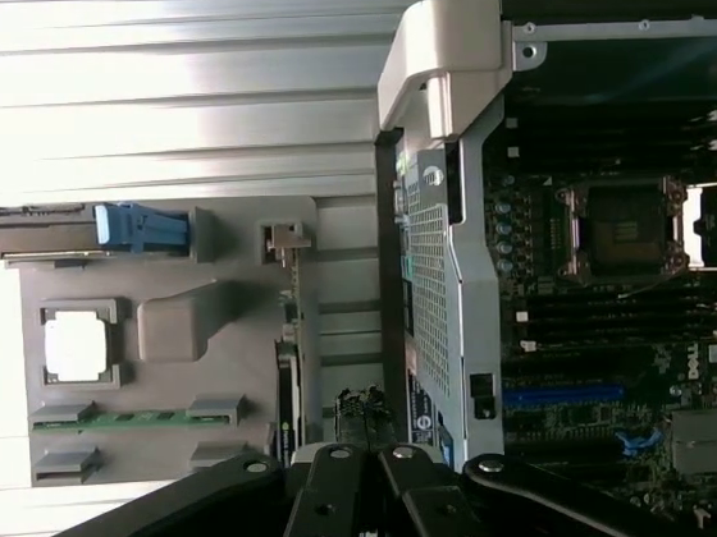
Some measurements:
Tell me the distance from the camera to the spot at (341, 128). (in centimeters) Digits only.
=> 37.4
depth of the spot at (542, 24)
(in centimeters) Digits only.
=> 21.0
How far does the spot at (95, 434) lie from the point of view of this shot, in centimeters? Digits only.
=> 36.6
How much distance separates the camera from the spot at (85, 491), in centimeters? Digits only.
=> 37.5
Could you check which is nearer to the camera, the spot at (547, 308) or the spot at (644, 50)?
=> spot at (644, 50)
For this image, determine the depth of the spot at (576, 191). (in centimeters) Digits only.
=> 36.7
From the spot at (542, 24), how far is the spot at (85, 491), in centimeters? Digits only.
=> 42.7
